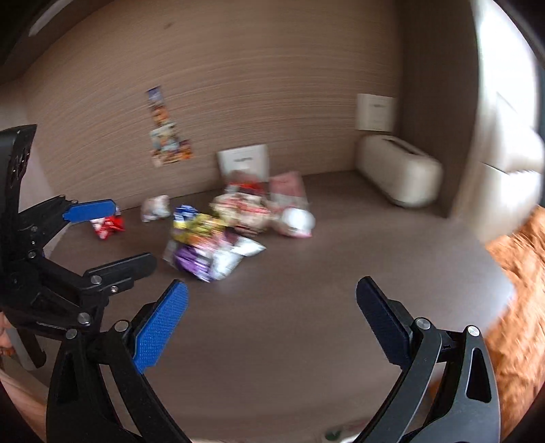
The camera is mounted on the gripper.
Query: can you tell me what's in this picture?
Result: a black gripper with blue parts reaches over a dark table with a pile of colorful crinkly packets on it, and a white appliance sits near the wood-look wall at the back.
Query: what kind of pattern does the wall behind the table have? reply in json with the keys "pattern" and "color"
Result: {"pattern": "wood grain", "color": "brown"}
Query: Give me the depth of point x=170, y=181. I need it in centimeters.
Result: 40.4
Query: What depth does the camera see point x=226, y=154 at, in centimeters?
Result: 38.5
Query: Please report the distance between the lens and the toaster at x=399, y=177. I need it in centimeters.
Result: 31.5
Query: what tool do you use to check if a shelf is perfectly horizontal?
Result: a spirit level
